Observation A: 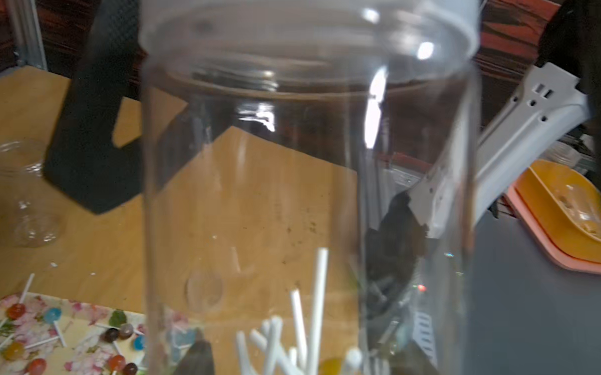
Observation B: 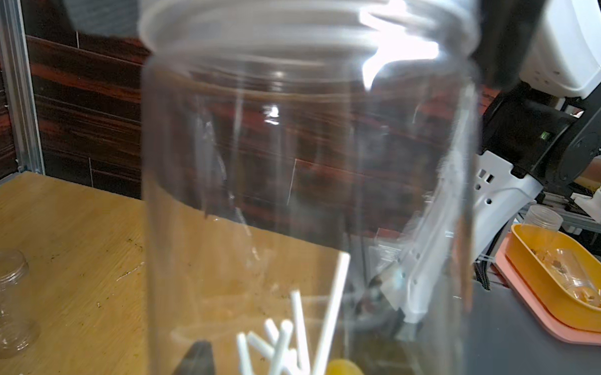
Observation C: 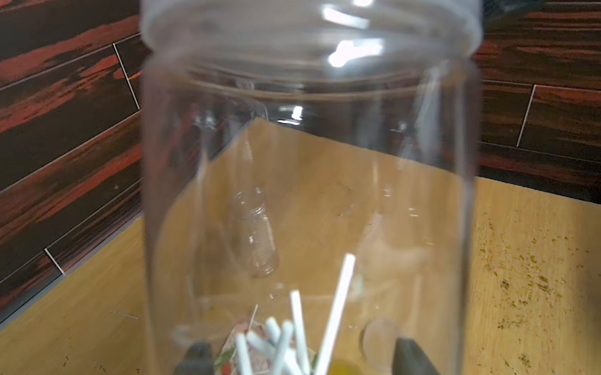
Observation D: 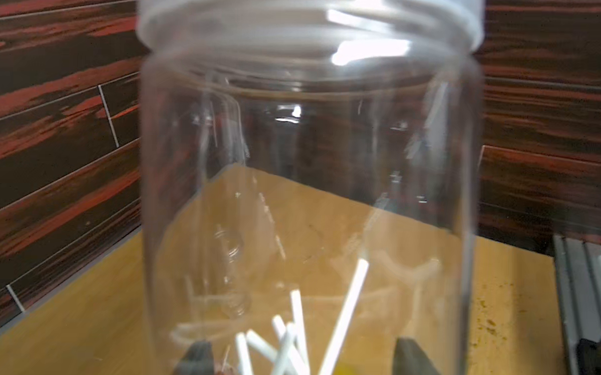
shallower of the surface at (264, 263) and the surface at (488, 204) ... the surface at (264, 263)
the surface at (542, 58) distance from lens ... 49.2 cm
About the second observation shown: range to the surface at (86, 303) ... 49.5 cm
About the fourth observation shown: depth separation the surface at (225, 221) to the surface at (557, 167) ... 41.3 cm
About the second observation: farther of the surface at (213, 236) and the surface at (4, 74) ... the surface at (4, 74)
